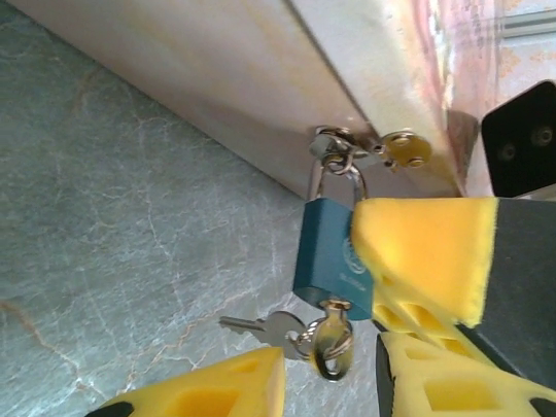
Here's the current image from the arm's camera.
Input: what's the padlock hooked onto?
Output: a metal hasp on a pale panel
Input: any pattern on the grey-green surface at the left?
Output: Yes, it has marble-like veining with thin pale lines and some brownish streaks.
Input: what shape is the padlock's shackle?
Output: U-shaped loop
